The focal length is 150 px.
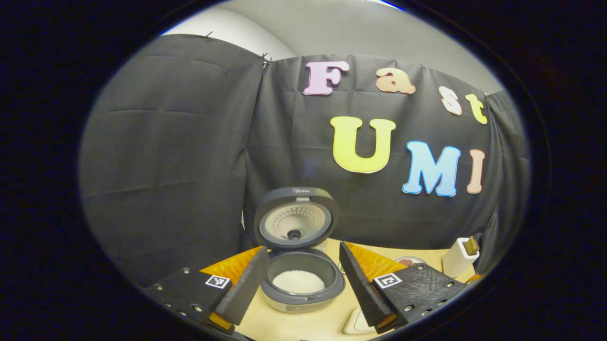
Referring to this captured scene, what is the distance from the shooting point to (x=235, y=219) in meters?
0.849

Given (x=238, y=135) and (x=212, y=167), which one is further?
(x=238, y=135)

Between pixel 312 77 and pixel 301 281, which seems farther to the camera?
pixel 312 77

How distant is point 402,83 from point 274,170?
0.959 meters

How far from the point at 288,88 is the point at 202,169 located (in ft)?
2.515

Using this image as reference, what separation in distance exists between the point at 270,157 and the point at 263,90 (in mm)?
541

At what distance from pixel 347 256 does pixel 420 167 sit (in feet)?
2.567

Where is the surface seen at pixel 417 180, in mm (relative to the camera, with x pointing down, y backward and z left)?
(33, -638, -593)

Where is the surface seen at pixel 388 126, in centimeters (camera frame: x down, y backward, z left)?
(-28.6, -67.0, -43.8)

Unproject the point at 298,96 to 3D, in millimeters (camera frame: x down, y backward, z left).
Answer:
(-548, -823, 34)

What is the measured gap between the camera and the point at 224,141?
768mm

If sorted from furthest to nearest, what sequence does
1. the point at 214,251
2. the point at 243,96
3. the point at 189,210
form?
1. the point at 243,96
2. the point at 214,251
3. the point at 189,210

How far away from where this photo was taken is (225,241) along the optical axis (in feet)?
2.546

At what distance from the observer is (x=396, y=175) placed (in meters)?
0.680

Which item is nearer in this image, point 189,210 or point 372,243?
point 189,210

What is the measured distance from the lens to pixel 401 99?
24.01 inches

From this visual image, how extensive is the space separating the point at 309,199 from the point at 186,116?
0.770m

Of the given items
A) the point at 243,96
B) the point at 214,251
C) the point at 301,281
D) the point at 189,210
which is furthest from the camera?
the point at 243,96

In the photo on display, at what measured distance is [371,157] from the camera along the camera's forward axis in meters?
0.715

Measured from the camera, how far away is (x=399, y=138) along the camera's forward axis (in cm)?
66.1

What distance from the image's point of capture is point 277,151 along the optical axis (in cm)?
84.6

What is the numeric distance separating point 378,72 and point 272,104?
70.5 cm

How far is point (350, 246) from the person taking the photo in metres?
0.126
